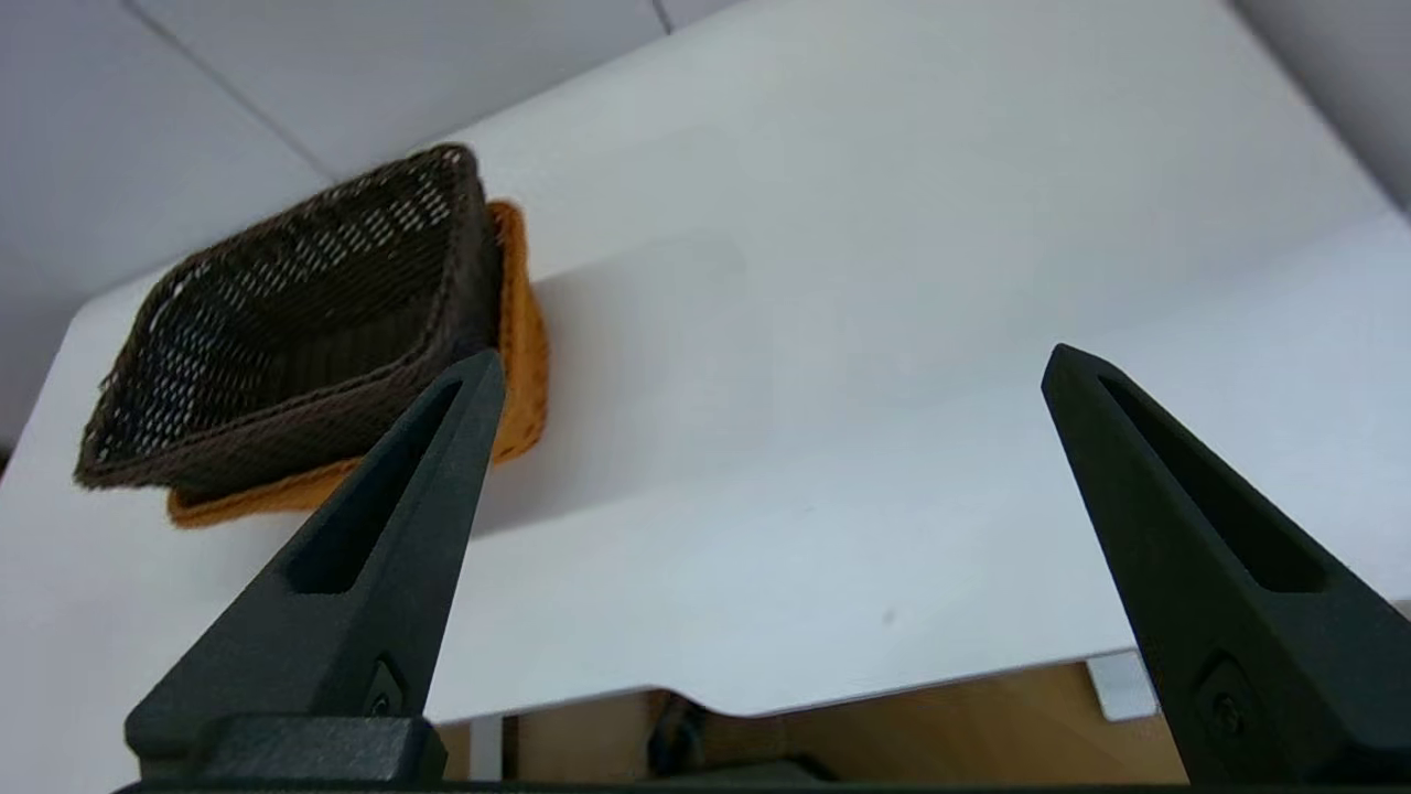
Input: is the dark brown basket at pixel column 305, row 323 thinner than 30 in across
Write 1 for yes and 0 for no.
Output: 1
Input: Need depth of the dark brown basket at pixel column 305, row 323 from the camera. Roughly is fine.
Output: 62 cm
